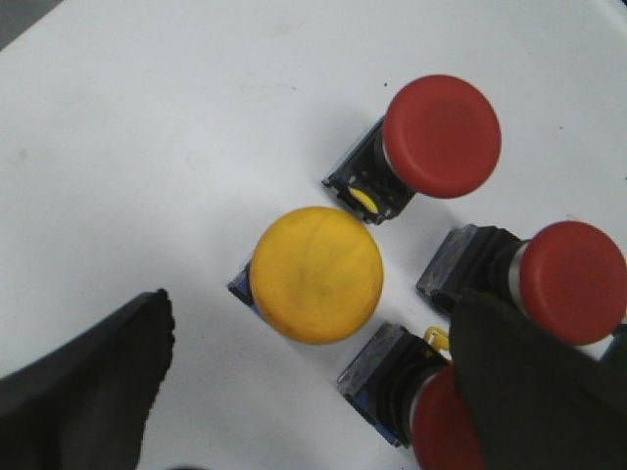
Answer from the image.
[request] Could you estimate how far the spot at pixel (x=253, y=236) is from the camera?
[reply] 20.5 centimeters.
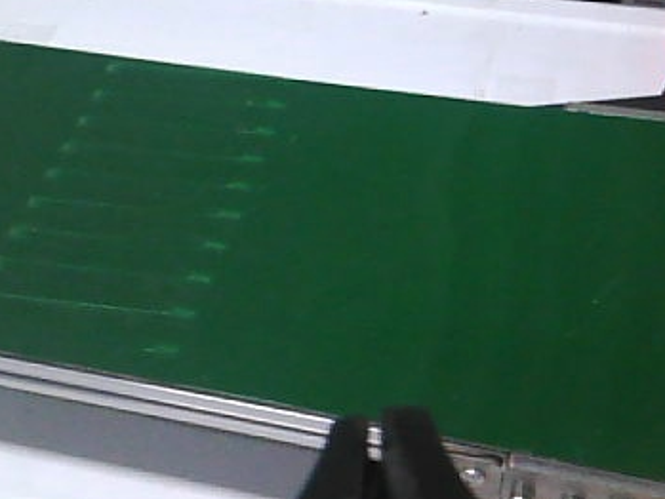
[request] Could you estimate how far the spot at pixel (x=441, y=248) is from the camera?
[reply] 32.4 centimeters.
